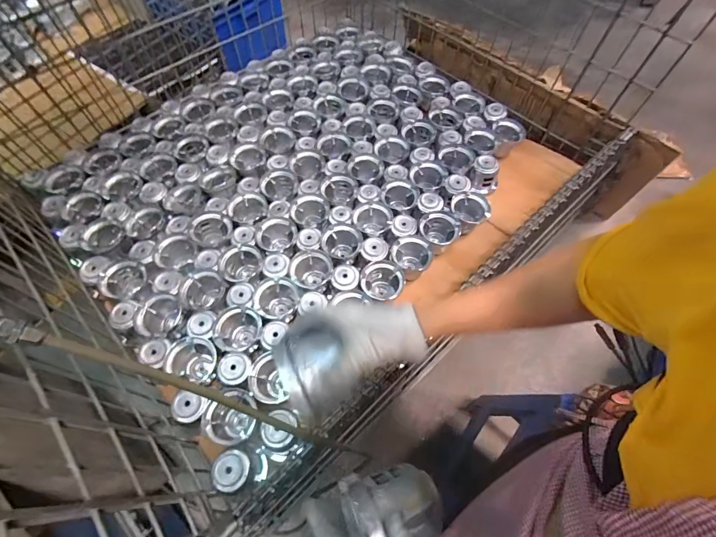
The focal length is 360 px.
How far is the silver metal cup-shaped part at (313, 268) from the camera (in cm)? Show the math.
Opposite edges: (289, 269), (333, 269)
Real size ~ 9.9 cm
Apparent size = 333 - 289 = 44 px
Distance from the camera = focal length * real size / apparent size = 360 * 9.9 / 44 = 81.0 cm
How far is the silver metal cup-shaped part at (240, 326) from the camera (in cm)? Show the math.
Opposite edges: (212, 329), (261, 329)
Real size ~ 10.0 cm
Apparent size = 261 - 212 = 49 px
Distance from the camera = focal length * real size / apparent size = 360 * 10.0 / 49 = 73.5 cm
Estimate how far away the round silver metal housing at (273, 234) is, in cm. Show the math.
Opposite edges: (255, 234), (297, 234)
Real size ~ 9.8 cm
Apparent size = 297 - 255 = 42 px
Distance from the camera = focal length * real size / apparent size = 360 * 9.8 / 42 = 84.0 cm
